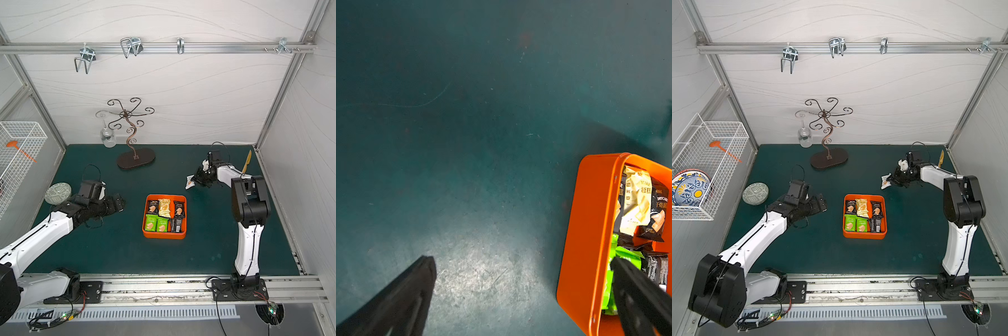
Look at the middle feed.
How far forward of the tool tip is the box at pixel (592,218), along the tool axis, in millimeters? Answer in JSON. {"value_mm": 91}
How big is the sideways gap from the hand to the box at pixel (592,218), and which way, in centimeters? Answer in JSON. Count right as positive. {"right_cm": 7.2}
